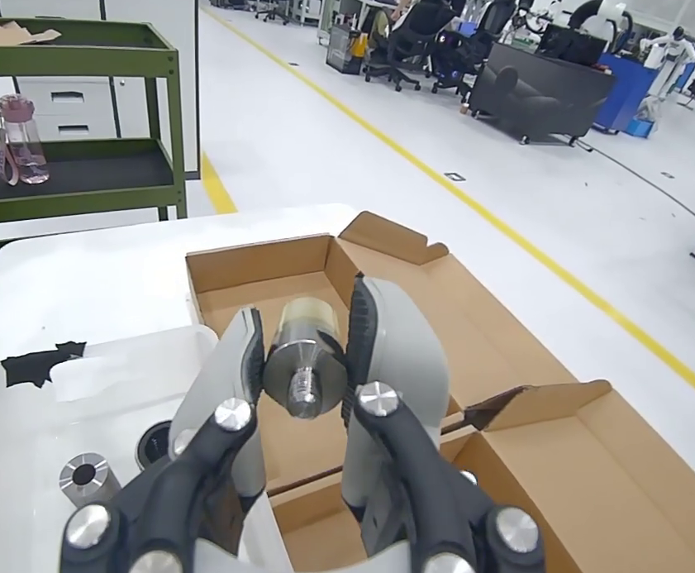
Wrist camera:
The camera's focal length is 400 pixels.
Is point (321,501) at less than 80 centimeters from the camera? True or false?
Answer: true
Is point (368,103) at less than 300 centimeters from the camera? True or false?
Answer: false
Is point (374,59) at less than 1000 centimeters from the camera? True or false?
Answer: true
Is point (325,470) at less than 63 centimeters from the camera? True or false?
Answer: true
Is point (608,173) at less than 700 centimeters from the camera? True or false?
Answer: true
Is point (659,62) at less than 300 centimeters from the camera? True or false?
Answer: false
